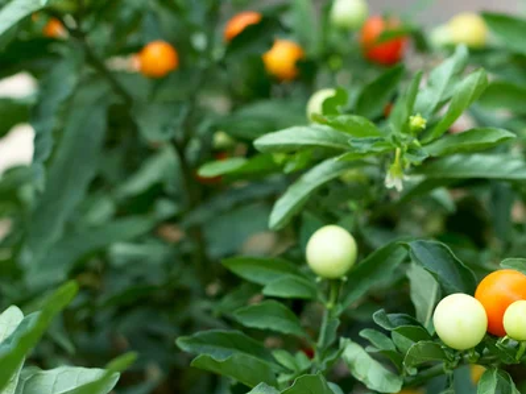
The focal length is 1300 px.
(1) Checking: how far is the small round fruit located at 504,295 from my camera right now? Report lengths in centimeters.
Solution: 31.3
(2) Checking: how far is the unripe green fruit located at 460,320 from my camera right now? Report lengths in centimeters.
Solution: 30.3
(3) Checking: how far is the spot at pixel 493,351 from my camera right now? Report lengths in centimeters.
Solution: 31.7
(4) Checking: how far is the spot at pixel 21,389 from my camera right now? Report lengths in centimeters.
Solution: 30.9
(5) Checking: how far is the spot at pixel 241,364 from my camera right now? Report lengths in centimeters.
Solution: 32.2
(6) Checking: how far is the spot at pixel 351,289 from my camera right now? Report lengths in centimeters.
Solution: 36.4
